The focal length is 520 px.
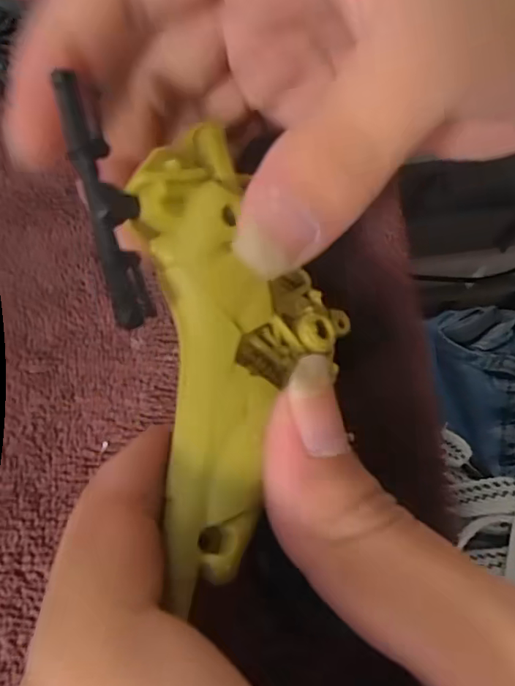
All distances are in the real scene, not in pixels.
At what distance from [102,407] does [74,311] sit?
0.096ft

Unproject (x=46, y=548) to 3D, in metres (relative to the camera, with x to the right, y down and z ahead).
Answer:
(-0.050, 0.048, 0.123)

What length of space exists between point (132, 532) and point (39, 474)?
0.218ft

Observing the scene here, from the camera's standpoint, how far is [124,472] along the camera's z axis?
8.3 cm

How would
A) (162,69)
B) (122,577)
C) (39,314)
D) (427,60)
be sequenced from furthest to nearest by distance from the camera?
(39,314) > (162,69) > (427,60) > (122,577)

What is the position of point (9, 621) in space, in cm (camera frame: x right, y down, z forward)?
(-5.6, 6.3, 11.8)

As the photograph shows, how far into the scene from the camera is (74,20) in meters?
0.104

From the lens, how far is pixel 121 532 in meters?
0.074

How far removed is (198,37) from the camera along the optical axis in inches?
4.71

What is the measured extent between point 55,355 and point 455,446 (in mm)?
202

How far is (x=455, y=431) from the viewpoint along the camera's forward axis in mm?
269

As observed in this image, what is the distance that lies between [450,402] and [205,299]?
0.724 ft

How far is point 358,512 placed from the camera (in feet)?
0.257

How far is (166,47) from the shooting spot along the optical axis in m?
0.118

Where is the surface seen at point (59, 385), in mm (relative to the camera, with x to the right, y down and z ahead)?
(-53, 11, 139)

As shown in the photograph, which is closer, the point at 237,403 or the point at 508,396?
the point at 237,403

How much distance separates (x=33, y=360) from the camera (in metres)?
0.142

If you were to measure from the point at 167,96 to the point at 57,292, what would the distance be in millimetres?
62

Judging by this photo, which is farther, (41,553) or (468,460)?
(468,460)

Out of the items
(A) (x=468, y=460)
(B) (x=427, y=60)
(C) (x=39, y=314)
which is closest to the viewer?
(B) (x=427, y=60)

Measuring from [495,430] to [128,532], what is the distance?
0.782 ft

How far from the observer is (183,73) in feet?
0.407

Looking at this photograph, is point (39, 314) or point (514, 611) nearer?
point (514, 611)
